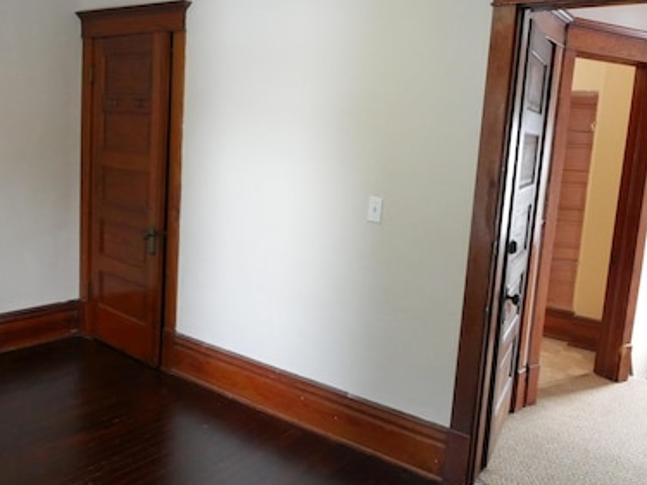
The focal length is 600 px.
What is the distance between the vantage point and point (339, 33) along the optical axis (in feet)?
9.17

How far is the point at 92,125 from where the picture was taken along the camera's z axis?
394 centimetres

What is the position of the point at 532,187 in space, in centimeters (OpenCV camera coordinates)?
(104, -28, 307)

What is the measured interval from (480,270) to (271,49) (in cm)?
151

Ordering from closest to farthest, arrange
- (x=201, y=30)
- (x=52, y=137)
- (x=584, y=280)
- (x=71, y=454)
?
(x=71, y=454) < (x=201, y=30) < (x=52, y=137) < (x=584, y=280)

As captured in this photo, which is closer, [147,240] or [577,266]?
[147,240]

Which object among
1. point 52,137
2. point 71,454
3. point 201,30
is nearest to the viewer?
point 71,454

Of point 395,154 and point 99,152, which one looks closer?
point 395,154

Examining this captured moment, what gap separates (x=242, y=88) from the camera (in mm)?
3168

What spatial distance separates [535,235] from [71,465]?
8.41 feet

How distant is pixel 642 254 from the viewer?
13.1 ft

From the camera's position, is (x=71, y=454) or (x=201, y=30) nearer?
(x=71, y=454)

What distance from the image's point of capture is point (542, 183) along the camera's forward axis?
335 centimetres

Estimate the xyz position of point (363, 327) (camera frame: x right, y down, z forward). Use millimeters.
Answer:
(183, 399, 2875)

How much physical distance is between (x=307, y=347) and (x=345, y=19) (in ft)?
5.29

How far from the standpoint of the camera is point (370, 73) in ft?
8.91

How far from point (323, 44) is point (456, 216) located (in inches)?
41.3

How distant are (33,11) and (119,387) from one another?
2.41 metres

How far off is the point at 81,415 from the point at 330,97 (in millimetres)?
2044

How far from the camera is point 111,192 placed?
390 centimetres

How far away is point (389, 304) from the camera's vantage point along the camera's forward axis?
279cm

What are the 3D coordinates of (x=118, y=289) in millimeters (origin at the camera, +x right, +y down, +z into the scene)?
(-1379, 310, 3932)

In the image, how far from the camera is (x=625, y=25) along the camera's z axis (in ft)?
11.5
